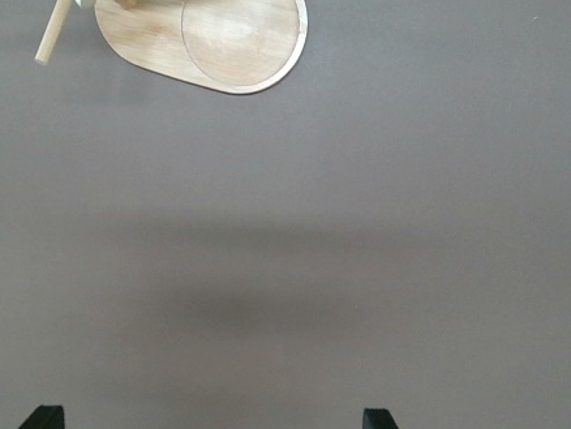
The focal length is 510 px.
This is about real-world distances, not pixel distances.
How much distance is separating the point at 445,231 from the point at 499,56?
0.19 meters

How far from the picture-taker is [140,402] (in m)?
0.59

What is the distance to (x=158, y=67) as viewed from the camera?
519 mm

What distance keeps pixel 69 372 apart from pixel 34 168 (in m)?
0.24

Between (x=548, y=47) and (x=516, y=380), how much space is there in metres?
0.37

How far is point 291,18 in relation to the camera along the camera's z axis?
1.683 ft

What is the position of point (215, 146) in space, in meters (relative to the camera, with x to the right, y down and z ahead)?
(-0.076, -0.072, 0.541)

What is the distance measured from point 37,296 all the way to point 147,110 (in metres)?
0.25

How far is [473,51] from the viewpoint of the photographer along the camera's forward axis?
20.89 inches

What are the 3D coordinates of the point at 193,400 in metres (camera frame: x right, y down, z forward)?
(-0.111, 0.224, 0.594)

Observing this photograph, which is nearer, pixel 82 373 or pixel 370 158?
pixel 370 158

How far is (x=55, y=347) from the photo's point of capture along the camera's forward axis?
1.896 feet

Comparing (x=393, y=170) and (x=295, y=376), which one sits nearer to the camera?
(x=393, y=170)

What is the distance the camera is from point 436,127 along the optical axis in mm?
543

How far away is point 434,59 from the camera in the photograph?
0.53m

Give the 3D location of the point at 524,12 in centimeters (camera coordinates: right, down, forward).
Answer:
(23.7, -20.1, 52.5)

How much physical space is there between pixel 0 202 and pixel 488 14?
1.823 ft

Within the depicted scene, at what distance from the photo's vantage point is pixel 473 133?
0.55m

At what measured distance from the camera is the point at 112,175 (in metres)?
0.54

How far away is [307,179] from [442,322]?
0.23 meters

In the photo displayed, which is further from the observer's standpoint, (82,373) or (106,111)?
(82,373)
